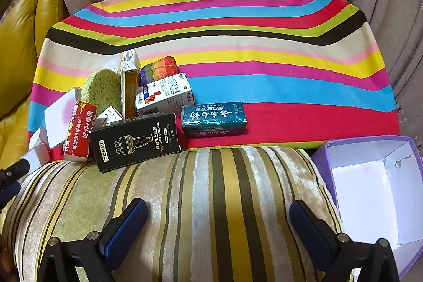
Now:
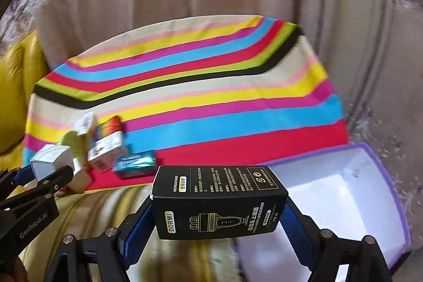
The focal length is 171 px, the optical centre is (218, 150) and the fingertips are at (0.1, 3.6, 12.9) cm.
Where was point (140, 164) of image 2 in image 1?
[226, 119]
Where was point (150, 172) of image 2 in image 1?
[236, 130]
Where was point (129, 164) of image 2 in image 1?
[209, 118]
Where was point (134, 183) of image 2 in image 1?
[217, 144]
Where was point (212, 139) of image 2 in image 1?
[296, 101]
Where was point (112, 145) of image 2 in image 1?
[177, 89]
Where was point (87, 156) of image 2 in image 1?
[135, 103]
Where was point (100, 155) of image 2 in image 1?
[157, 102]
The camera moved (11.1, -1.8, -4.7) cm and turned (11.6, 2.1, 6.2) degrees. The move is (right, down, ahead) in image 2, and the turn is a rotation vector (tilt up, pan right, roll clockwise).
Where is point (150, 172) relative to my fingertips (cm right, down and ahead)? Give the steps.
Same point in image 1: (236, 130)
Lens distortion: small
With the camera's turn undone = (236, 130) rotated by (-11.6, -2.1, -6.2) degrees = (229, 163)
Parallax in x = 229 - 150 = 79 px
Pixels from centre = 229 - 218 = 11 px
Depth = (focal length * move right - pixels from centre * move ahead) / parallax = (171 * 11.1 - 11 * (-4.7)) / 79 = (1898.1 - (-51.7)) / 79 = 1949.8 / 79 = 24.7 cm
Right of the camera: about -10.4 cm
Down from the camera: about 3.4 cm
Offset = (right, down, depth) - fingertips = (-10.4, 3.4, 24.7) - (0.1, 3.6, 12.9) = (-10.5, -0.2, 11.8) cm
Between the fingers? no
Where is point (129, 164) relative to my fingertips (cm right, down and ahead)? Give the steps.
Same point in image 1: (209, 118)
Lens distortion: too large to triangulate
Estimated depth: about 22.9 cm
Right of the camera: about -13.2 cm
Down from the camera: about 2.1 cm
Offset = (right, down, depth) - fingertips = (-13.2, 2.1, 22.9) - (0.1, 3.6, 12.9) = (-13.3, -1.5, 10.0) cm
Between the fingers? no
